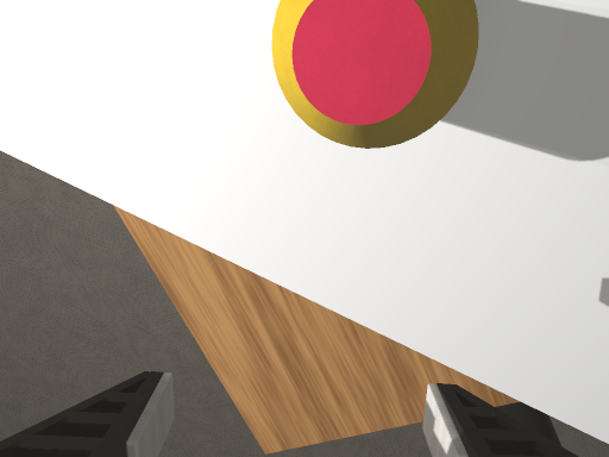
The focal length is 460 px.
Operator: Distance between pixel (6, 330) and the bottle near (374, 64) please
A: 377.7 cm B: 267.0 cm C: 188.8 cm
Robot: C: 188.8 cm
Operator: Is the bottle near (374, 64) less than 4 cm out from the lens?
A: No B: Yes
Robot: A: No
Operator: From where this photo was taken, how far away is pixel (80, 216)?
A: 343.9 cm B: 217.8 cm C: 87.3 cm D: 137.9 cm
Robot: D: 137.9 cm
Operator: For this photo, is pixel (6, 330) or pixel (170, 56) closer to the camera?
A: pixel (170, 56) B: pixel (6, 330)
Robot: A: pixel (170, 56)
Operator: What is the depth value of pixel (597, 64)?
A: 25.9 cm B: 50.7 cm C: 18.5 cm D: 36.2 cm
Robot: A: 25.9 cm
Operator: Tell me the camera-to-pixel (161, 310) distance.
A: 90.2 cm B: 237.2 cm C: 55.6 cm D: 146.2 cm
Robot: D: 146.2 cm
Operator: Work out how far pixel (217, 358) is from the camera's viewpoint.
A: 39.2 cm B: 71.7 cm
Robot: A: 39.2 cm
